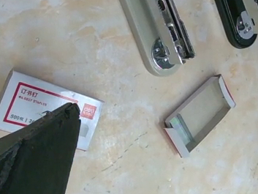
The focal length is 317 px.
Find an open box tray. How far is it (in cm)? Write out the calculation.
Position in the image: (199, 114)
Edges: (172, 142), (225, 84)
Apparent size = sqrt((225 - 172)**2 + (142 - 84)**2) = 79 px
Physical size ~ 7.7 cm
Distance from the camera = focal length * physical size / apparent size = 317 * 7.7 / 79 = 30.9 cm
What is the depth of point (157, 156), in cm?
28.2
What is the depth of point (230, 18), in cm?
30.9
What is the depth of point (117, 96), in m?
0.256
